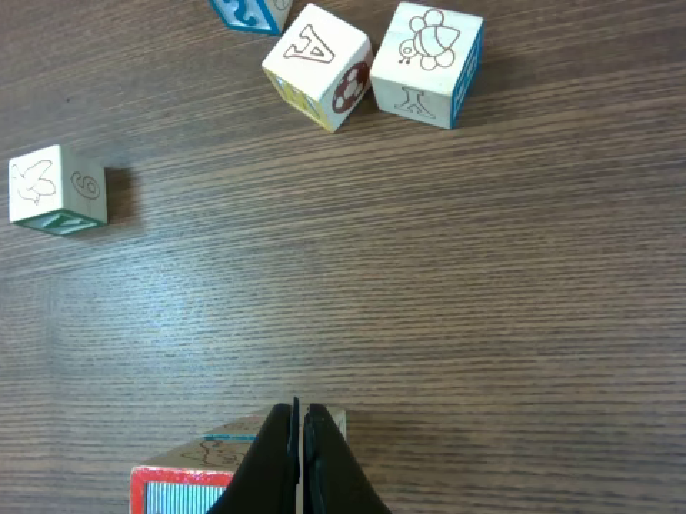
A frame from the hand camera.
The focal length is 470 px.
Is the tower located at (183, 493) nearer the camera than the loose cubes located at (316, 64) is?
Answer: Yes
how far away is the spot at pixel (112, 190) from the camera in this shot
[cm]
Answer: 21.7 cm
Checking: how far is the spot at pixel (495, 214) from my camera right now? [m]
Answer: 0.180 m
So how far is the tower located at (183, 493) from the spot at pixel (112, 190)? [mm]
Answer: 169 mm
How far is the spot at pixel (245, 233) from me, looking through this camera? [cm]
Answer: 19.9 cm
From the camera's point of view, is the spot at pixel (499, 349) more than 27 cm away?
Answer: No
